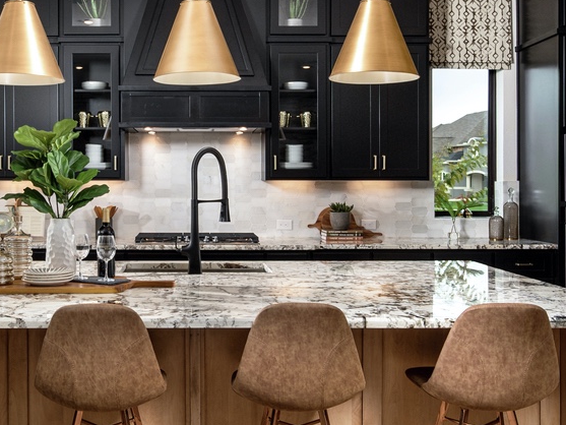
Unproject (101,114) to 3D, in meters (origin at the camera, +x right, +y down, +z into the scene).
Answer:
(-1.26, -0.67, 5.44)

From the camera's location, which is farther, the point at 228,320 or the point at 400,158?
the point at 400,158

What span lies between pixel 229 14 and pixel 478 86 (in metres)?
1.92

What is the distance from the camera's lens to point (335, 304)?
2.49m

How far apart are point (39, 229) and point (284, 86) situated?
6.51 ft

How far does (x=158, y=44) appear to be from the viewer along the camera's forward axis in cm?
528

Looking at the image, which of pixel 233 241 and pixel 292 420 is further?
pixel 233 241

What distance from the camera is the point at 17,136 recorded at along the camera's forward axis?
269 centimetres

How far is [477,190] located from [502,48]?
1.02 meters

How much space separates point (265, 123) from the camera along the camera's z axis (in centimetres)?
540

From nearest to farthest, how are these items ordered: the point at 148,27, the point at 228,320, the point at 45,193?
the point at 228,320 < the point at 45,193 < the point at 148,27

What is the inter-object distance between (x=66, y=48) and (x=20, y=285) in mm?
2909

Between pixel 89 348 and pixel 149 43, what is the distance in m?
3.42

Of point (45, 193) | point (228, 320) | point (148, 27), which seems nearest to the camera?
point (228, 320)

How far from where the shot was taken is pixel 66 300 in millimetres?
2571

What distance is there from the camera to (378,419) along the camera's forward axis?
292 cm

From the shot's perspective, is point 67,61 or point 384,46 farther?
point 67,61

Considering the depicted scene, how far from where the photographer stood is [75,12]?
534 cm

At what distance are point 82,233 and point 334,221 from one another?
178cm

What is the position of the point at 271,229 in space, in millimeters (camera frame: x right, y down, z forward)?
(-101, 118, 5888)

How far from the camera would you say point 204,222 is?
229 inches

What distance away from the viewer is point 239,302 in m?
2.57

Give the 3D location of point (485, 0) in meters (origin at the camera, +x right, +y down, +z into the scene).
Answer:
(1.41, -1.51, 5.96)
